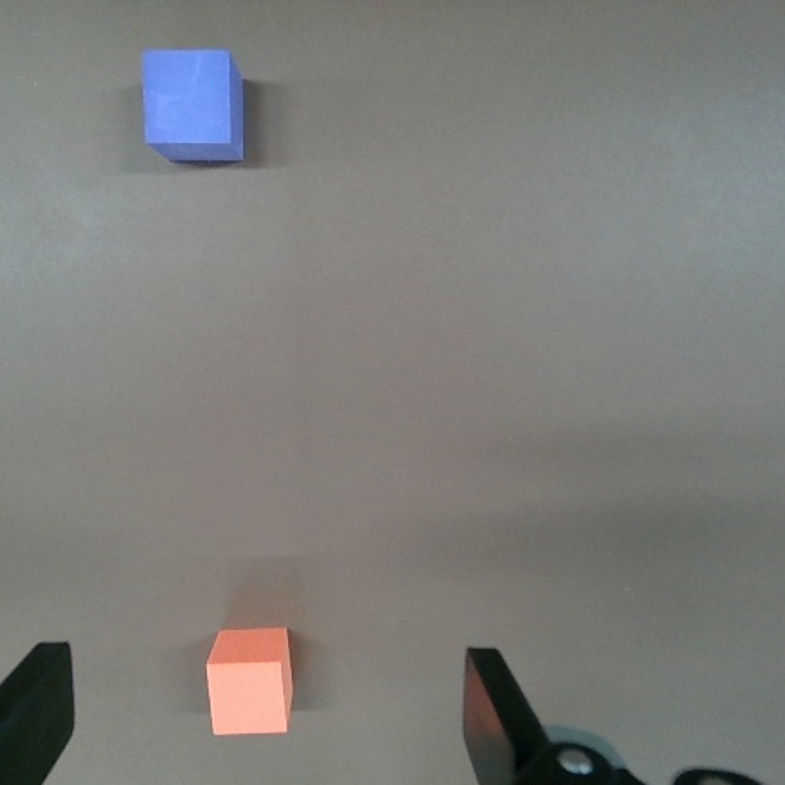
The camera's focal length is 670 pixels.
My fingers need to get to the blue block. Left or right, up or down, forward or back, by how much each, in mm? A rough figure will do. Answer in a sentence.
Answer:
It needs 70 millimetres to the left, 241 millimetres up and 314 millimetres forward.
